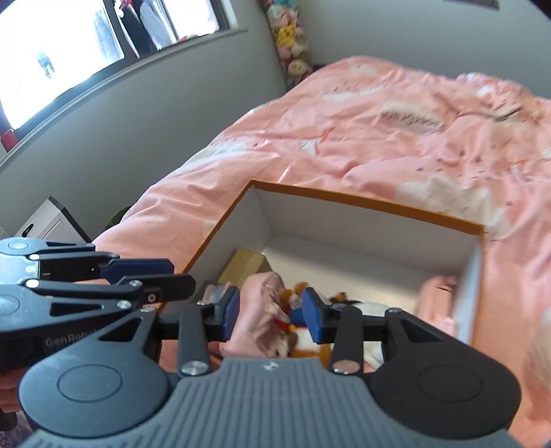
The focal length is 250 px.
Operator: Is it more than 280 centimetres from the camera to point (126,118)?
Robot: No
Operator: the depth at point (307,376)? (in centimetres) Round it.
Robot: About 5 centimetres
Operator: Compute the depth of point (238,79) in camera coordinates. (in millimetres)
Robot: About 1710 millimetres
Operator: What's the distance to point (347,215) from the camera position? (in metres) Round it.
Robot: About 0.30 metres
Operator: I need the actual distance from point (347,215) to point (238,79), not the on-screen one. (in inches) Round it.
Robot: About 73 inches
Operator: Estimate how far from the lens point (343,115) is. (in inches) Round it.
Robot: About 25 inches
